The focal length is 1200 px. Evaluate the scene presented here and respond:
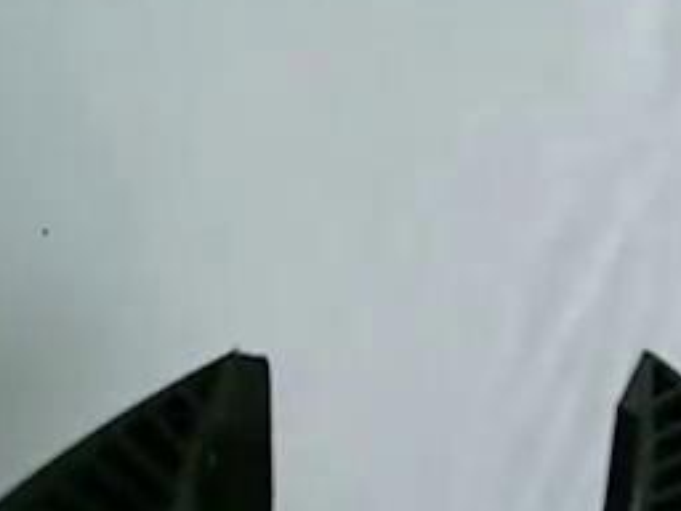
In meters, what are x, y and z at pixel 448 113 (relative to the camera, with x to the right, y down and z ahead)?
(0.020, -0.027, 0.228)

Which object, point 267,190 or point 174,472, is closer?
point 174,472

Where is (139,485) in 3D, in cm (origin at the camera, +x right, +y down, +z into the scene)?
(-1.9, 2.1, 11.1)

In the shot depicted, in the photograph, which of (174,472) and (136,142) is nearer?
(174,472)

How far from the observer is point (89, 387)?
0.246 metres

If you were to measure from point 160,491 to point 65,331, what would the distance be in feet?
0.458

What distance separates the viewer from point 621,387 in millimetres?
238

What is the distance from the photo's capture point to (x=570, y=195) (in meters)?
0.230

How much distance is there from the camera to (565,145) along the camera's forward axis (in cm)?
22.8

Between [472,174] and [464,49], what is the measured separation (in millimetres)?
24

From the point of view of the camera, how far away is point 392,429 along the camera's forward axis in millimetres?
244

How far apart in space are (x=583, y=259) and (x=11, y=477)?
0.413 feet

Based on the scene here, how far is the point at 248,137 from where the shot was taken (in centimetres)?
23.1

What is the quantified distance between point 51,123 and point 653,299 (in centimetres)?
12.2

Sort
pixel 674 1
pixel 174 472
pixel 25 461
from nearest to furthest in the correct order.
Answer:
pixel 174 472 < pixel 674 1 < pixel 25 461

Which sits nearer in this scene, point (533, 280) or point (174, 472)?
point (174, 472)

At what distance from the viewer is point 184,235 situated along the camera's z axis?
0.237 meters

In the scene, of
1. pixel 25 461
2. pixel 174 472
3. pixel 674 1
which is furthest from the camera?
pixel 25 461

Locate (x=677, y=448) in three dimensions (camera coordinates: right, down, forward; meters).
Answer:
(0.031, 0.018, 0.112)

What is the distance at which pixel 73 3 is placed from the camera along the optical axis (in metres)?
0.228

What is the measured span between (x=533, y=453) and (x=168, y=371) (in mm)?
75

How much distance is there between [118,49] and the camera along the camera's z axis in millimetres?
229

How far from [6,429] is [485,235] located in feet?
0.349
